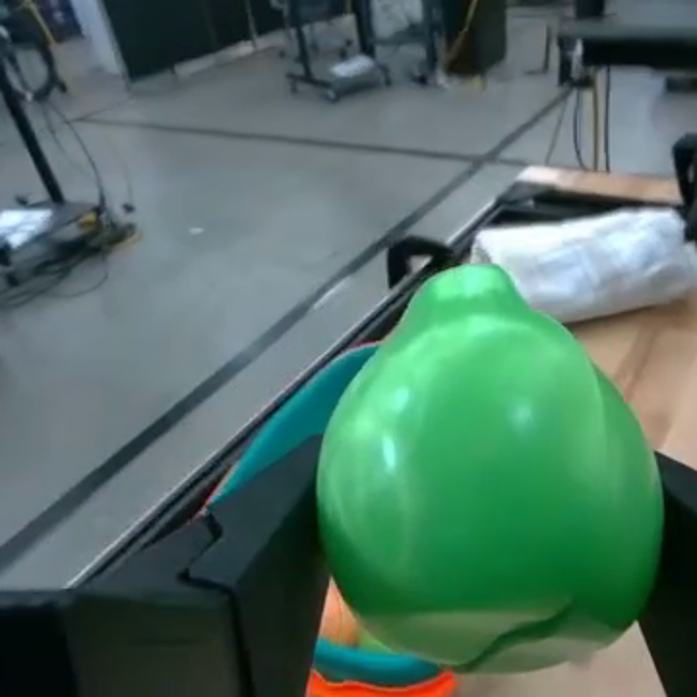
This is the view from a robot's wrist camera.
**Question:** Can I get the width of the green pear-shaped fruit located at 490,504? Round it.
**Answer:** About 5 cm.

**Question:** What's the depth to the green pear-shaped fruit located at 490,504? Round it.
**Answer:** About 7 cm.

